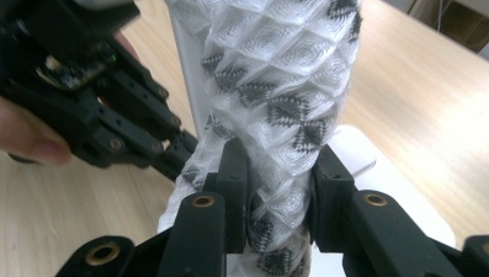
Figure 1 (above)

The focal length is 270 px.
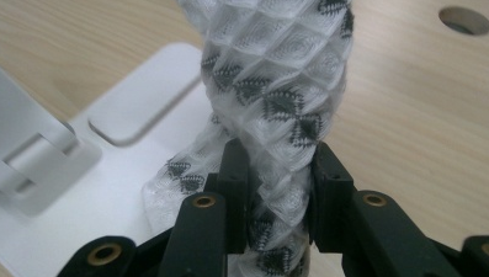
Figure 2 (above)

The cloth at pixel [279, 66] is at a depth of 76 mm.
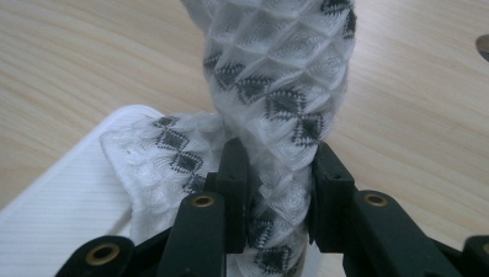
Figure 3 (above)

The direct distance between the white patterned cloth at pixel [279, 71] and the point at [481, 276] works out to 63 mm.
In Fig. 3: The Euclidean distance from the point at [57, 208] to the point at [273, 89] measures 100 mm.
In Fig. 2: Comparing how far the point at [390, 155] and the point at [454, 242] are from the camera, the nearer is the point at [454, 242].
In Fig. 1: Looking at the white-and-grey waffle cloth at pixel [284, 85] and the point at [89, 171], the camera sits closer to the white-and-grey waffle cloth at pixel [284, 85].
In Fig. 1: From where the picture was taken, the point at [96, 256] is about 56 mm away.
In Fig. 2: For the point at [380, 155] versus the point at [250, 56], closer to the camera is the point at [250, 56].
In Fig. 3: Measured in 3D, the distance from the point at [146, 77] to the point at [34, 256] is 115 mm.
